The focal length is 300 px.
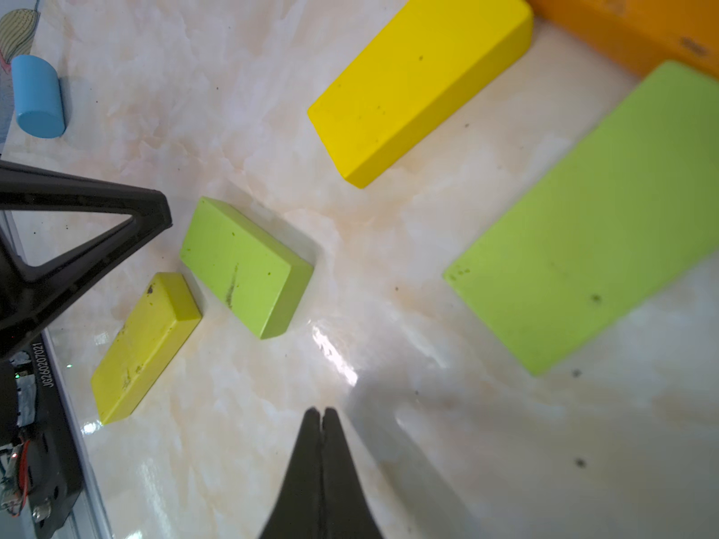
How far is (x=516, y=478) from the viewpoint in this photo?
88mm

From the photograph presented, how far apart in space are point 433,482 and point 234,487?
0.295ft

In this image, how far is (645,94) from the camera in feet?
0.225

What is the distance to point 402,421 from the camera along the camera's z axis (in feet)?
0.332

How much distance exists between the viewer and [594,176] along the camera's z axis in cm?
7.1

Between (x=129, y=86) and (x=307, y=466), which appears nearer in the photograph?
(x=307, y=466)

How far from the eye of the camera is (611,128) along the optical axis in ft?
0.231

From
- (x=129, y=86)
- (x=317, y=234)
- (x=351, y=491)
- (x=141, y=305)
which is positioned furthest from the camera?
(x=129, y=86)

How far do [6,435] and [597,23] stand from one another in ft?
1.264

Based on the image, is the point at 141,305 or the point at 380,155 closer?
the point at 380,155

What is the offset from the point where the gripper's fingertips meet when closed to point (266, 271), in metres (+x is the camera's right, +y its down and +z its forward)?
(-0.025, -0.047, 0.013)

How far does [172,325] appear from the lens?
133 mm

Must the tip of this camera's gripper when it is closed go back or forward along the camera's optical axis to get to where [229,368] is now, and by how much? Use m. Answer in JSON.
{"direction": "forward", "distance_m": 0.039}

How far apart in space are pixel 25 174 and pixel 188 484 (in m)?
0.143

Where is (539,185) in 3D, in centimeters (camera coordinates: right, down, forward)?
(4.1, -1.9, 7.5)

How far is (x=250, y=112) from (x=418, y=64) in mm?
85

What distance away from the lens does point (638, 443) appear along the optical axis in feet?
0.259

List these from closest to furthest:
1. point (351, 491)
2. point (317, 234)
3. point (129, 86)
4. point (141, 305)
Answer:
point (351, 491) → point (317, 234) → point (141, 305) → point (129, 86)

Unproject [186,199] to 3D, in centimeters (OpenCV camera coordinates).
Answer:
(-9.4, -3.6, 15.3)

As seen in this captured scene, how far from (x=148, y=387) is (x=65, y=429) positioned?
114 mm

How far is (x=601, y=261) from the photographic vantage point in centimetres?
7.1

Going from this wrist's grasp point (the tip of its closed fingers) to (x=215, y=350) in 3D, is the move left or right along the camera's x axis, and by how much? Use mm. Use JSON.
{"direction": "left", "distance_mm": 60}

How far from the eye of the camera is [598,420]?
0.082 metres

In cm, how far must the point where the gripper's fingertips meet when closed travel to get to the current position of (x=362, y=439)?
1.7

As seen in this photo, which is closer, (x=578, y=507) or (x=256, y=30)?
(x=578, y=507)

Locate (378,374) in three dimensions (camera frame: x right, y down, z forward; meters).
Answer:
(0.006, 0.033, 0.105)

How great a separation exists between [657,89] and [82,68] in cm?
34.8
